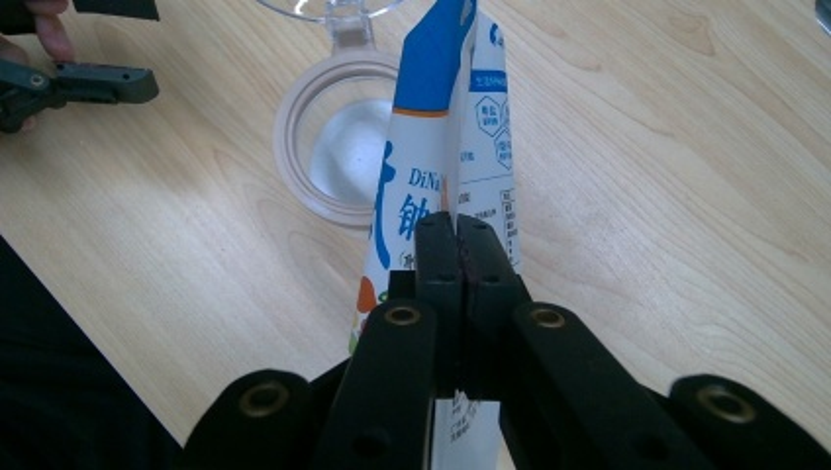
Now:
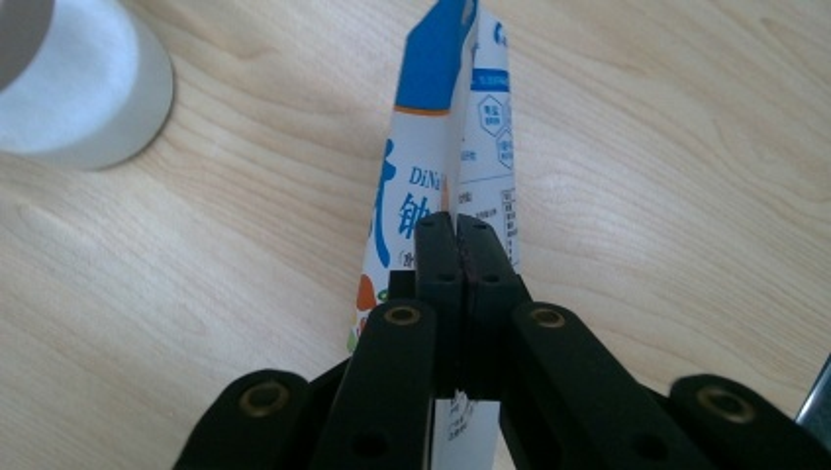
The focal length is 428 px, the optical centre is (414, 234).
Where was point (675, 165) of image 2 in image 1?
[819, 341]
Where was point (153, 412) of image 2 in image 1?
hidden
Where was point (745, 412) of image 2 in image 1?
on the gripper
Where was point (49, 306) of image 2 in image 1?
[316, 334]
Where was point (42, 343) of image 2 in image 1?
[304, 359]
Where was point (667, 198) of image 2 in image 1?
[807, 367]
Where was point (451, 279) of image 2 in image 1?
on the gripper
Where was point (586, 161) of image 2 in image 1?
[741, 320]
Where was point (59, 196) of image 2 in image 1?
[340, 256]
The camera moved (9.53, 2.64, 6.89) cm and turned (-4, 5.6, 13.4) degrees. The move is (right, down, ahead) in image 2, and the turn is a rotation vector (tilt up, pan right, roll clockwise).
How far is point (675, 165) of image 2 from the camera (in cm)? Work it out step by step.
Match in image 1: (819, 341)
Lens distortion: small
With the camera's turn undone = (819, 341) rotated by (4, -5.6, -13.4) degrees = (753, 220)
Disparity in x = 753 - 675 = 78 px
Pixels from centre = 753 - 414 = 339 px
Depth = (focal length * move right - pixels from centre * move ahead) / disparity = (428 * 9.53 - 339 * 6.89) / 78 = (4078.84 - 2335.71) / 78 = 1743.13 / 78 = 22.3 cm
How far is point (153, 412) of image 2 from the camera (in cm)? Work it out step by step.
Match in image 1: hidden, so can't triangulate
Depth ≈ 19.7 cm
